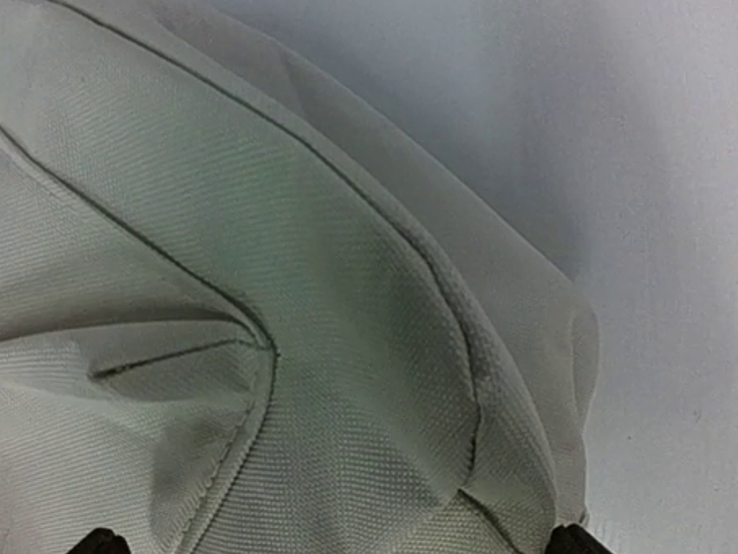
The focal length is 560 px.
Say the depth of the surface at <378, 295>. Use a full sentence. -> The surface at <378, 295> has a depth from the camera of 10.0cm.
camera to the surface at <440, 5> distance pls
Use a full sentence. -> From the lens, the surface at <440, 5> is about 21.0cm away.
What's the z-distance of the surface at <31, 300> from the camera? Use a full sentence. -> Measured from the camera, the surface at <31, 300> is 11.4cm away.
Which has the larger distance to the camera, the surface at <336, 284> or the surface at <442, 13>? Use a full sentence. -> For the surface at <336, 284> versus the surface at <442, 13>, the deeper object is the surface at <442, 13>.
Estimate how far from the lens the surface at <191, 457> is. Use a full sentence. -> The distance between the lens and the surface at <191, 457> is 9.8cm.
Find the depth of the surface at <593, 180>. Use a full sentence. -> The distance between the lens and the surface at <593, 180> is 18.0cm.
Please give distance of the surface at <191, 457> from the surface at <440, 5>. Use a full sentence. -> Measured in 3D, the distance from the surface at <191, 457> to the surface at <440, 5> is 19.3cm.
